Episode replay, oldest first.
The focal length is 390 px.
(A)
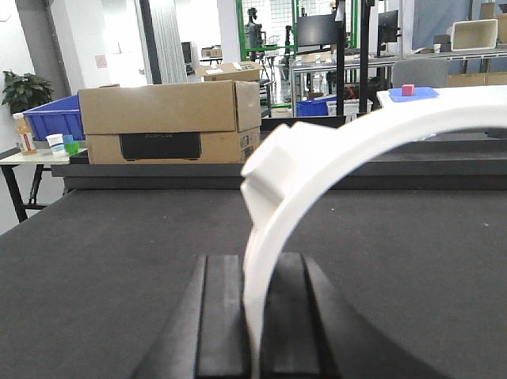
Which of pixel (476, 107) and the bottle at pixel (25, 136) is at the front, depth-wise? pixel (476, 107)
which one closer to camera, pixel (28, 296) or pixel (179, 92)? pixel (28, 296)
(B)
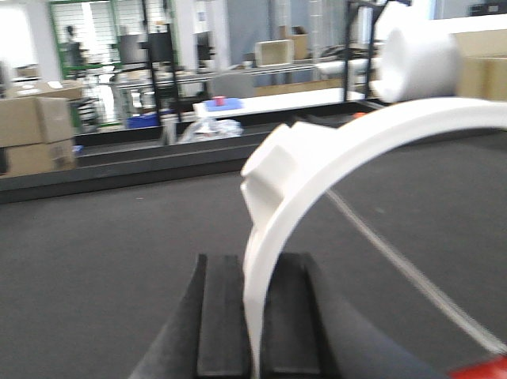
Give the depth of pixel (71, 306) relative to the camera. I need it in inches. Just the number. 26.5
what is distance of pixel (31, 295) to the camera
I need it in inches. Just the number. 28.0
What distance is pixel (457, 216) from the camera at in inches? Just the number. 33.2
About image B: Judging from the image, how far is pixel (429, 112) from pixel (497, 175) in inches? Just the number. 43.1
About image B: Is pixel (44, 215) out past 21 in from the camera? Yes.
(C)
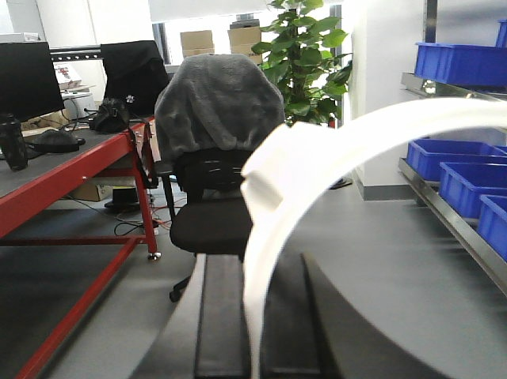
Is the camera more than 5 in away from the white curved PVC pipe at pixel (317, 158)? No.
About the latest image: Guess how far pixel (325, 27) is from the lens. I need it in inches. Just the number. 109.4
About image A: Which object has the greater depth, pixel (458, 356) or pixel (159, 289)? pixel (159, 289)
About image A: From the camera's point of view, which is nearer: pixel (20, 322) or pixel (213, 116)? pixel (20, 322)
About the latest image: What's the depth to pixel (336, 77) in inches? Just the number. 114.1
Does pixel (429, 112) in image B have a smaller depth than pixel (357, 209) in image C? Yes.
